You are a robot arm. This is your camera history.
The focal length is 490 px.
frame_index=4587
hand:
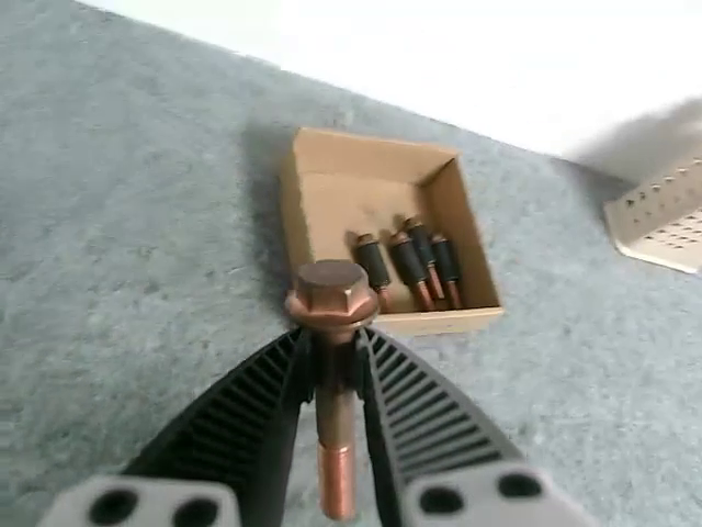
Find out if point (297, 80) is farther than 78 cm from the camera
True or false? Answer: False
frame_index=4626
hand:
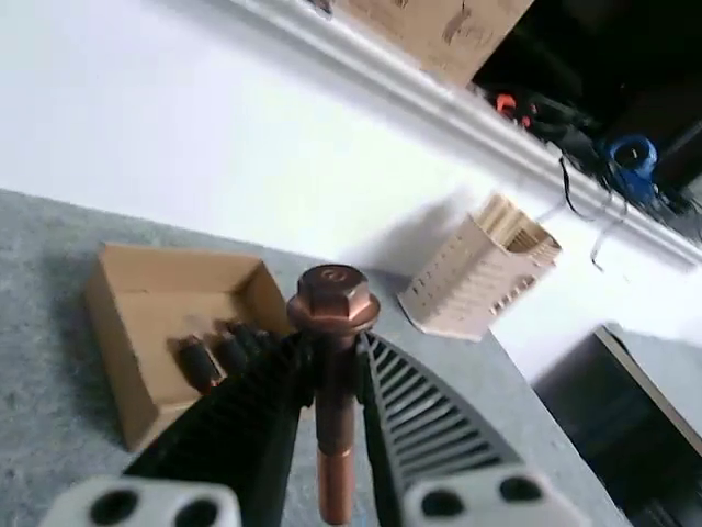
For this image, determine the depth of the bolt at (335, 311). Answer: I'd estimate 12 cm.
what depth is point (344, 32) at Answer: Around 43 cm.
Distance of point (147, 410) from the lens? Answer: Around 31 cm.
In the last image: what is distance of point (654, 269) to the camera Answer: 102 cm or so.
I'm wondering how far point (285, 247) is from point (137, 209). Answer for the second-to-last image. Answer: Roughly 11 cm in a straight line.
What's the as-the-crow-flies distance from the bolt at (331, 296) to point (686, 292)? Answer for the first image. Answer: Best guess: 62 cm.
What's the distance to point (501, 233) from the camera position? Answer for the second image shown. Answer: Roughly 64 cm.
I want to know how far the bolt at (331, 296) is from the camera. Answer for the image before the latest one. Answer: The depth is 11 cm.
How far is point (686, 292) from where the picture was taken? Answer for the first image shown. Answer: 59 cm.
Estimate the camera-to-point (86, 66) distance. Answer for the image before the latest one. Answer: It's roughly 38 cm from the lens.
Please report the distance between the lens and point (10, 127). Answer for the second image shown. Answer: Roughly 41 cm.
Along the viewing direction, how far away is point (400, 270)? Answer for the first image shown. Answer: That's 41 cm.
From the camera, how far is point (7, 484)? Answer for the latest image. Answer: Estimated at 27 cm.
